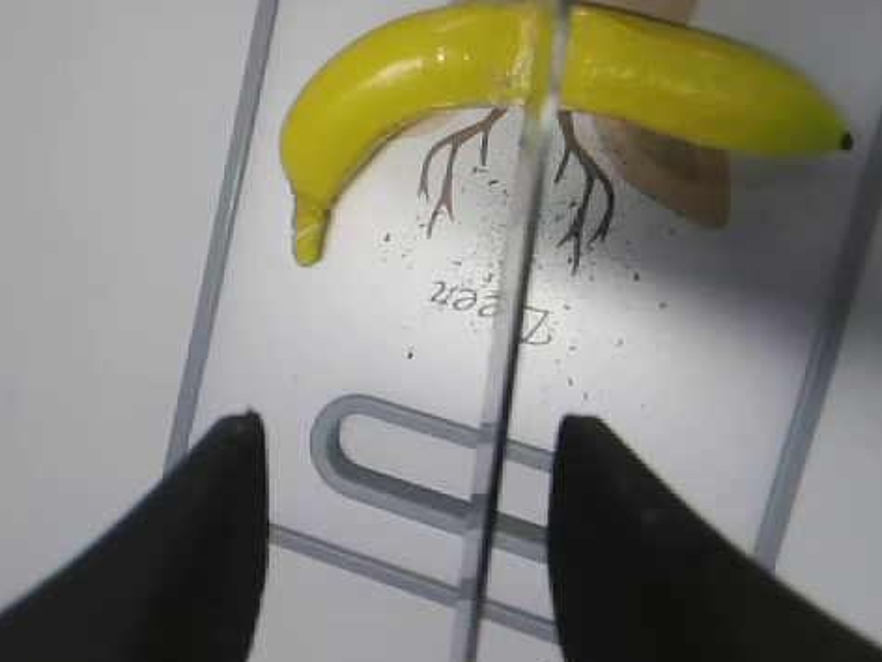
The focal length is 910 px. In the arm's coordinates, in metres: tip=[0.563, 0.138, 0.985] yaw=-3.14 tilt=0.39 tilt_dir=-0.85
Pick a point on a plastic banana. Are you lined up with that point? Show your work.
Plastic banana: at (688, 83)
Going straight down, the gripper lands at: (555, 293)
Offset right in the image ≈ 0.040 m
Offset up in the image ≈ 0.071 m
Image right, in the arm's axes = (cos(yaw), sin(yaw)) = (cos(-3.14), sin(-3.14)) = (-1.000, -0.002)
Image up, in the arm's axes = (-sin(yaw), cos(yaw)) = (0.002, -1.000)
Move = offset right × image right + offset up × image up = 0.040 × (-1.000, -0.002) + 0.071 × (0.002, -1.000) = (-0.040, -0.071) m
Target = tip + move = (0.563, 0.138) + (-0.040, -0.071) = (0.523, 0.067) m
Length of the move = √((-0.040)² + (-0.071)²) = 0.081 m
Lined up (within 0.02 m)? 0.081 ≥ 0.02, so no
